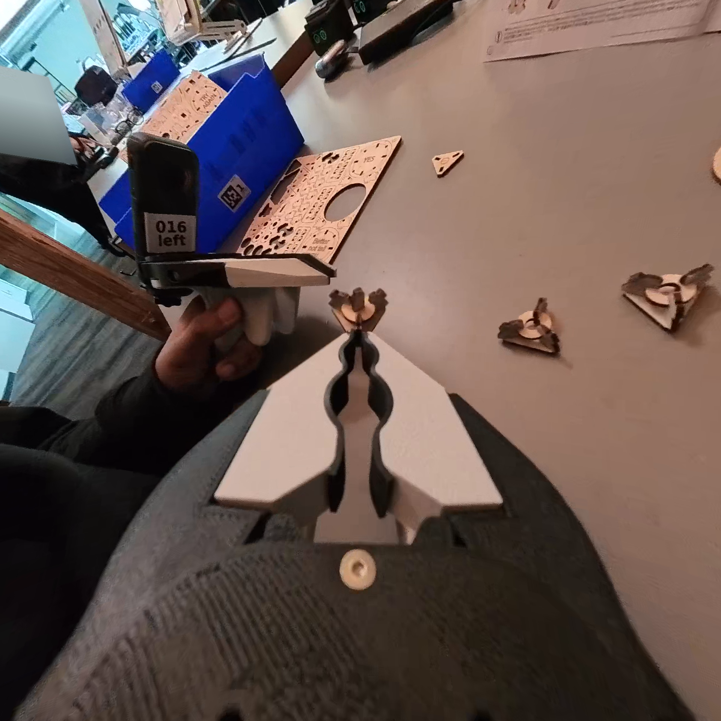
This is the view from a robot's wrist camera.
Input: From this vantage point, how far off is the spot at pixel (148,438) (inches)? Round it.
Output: 11in.
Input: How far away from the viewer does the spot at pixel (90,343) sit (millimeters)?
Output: 2683mm.
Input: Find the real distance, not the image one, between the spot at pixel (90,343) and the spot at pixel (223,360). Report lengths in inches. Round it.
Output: 132in.
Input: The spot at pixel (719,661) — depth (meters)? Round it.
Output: 0.10m.
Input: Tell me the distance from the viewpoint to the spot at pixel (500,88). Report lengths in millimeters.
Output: 287mm.
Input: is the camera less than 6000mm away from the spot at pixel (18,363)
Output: Yes.
